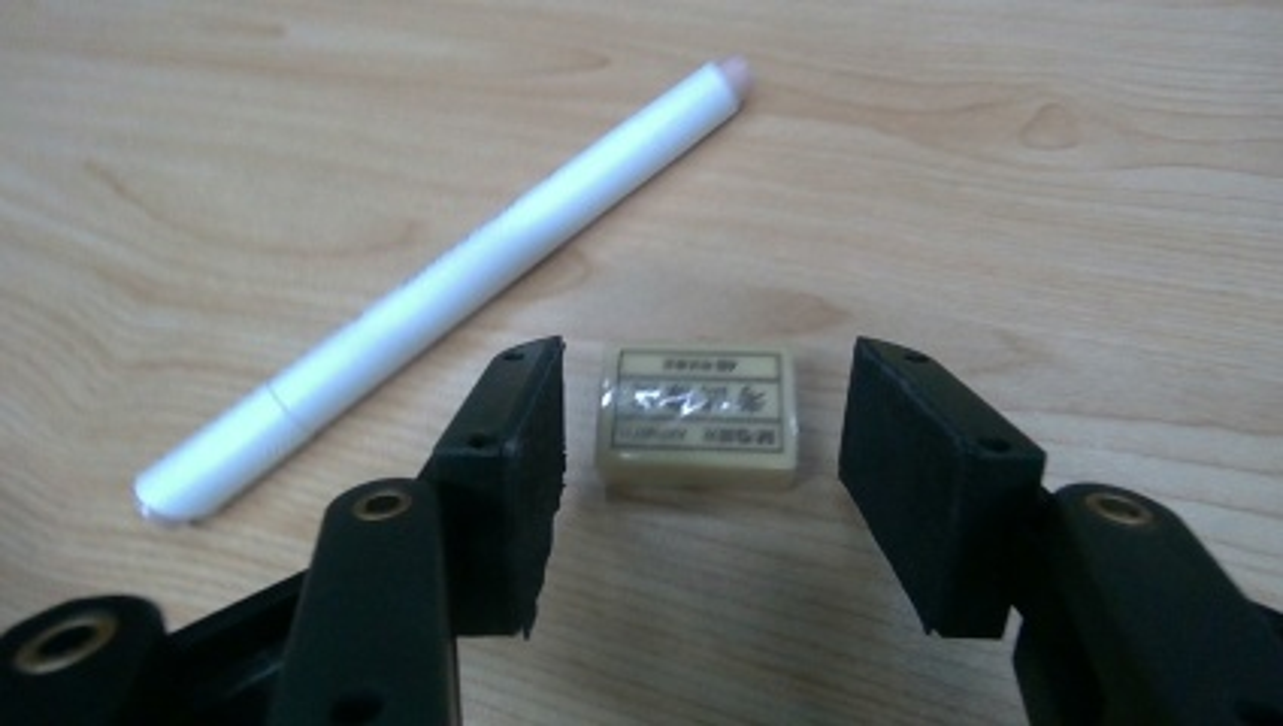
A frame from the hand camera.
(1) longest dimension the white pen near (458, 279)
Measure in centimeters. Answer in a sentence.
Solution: The length of the white pen near (458, 279) is about 14.6 cm.
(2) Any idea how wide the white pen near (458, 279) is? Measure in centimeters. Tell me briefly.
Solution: The width of the white pen near (458, 279) is 1.2 cm.
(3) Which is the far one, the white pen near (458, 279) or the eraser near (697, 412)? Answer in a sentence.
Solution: Of the white pen near (458, 279) and the eraser near (697, 412), the one with the larger depth is the white pen.
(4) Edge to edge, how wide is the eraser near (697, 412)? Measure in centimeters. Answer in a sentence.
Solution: To fit around the eraser near (697, 412), the fingers should spread 3.2 cm.
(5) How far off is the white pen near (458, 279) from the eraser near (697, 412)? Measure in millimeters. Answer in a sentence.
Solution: The real-world distance between the eraser near (697, 412) and the white pen near (458, 279) is approximately 54 mm.
